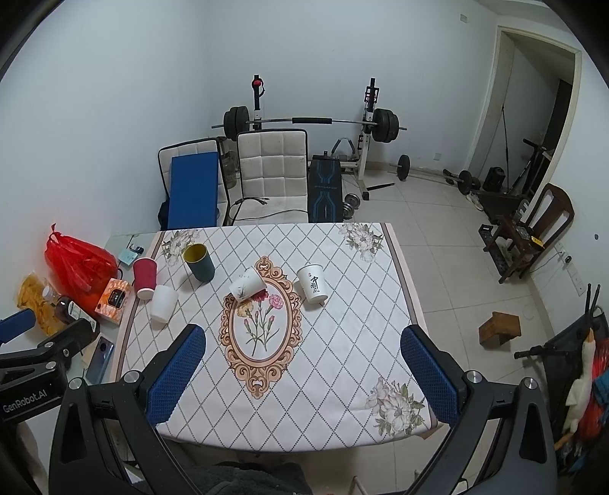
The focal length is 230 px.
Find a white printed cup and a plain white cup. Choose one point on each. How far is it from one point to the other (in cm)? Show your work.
White printed cup: pixel (246, 284), depth ~ 57.3 cm
Plain white cup: pixel (163, 303), depth ~ 53.0 cm
Gap across the image ~ 23.4 cm
Depth gap = 57.3 - 53.0 = 4.3 cm
Total distance = sqrt(gap across the image**2 + depth gap**2) = sqrt(23.4**2 + 4.3**2) = 23.8 cm
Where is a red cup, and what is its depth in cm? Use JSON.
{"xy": [144, 277], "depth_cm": 57.0}
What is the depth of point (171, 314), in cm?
54.6
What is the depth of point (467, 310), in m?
1.310
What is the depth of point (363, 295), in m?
0.611
